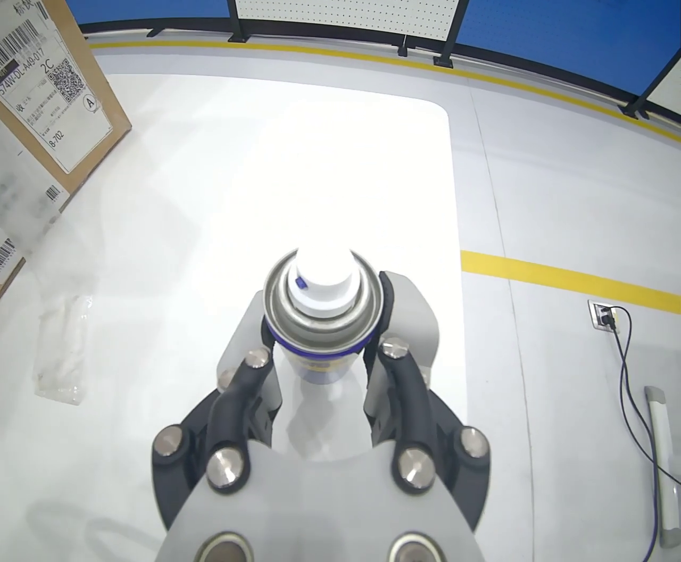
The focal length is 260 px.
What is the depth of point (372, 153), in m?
0.265
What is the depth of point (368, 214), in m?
0.230
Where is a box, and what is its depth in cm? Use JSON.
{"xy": [62, 117], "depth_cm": 19.5}
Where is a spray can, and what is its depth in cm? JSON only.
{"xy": [322, 295], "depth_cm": 7.5}
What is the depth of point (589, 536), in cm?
59.9
